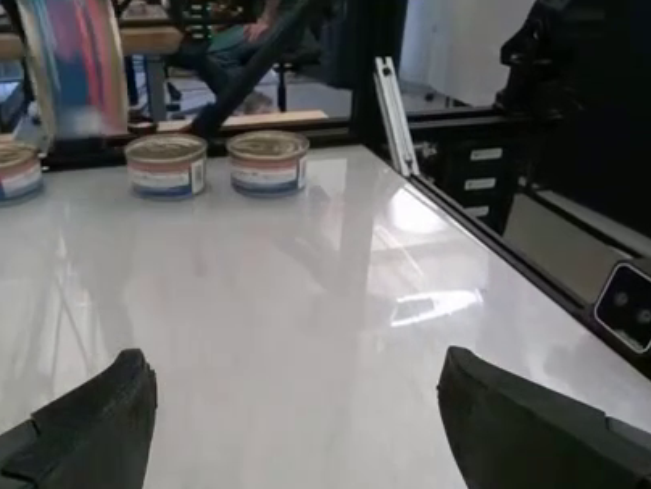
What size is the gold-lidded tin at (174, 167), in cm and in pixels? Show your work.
Real span: about 7.7 cm
Edge pixels: (128, 167), (205, 167)
Span in the image = 205 - 128 = 77 px
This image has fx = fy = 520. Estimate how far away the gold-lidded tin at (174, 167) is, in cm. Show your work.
Depth = focal length * real span / span in the image = 520 * 7.7 / 77 = 52.0 cm
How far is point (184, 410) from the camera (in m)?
0.289
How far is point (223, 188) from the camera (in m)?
0.560
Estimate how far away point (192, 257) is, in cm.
43.4
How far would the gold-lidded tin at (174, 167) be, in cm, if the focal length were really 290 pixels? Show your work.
Depth = focal length * real span / span in the image = 290 * 7.7 / 77 = 29.0 cm
